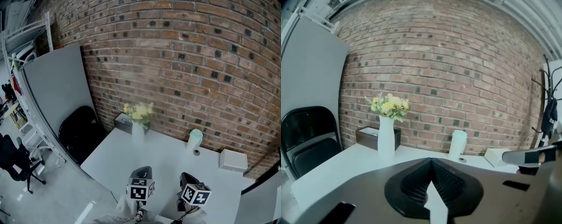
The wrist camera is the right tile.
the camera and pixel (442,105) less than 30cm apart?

no

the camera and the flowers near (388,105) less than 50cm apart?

yes

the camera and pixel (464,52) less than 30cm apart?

no

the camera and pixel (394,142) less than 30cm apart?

no

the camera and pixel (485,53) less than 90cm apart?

yes

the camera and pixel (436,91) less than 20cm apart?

no

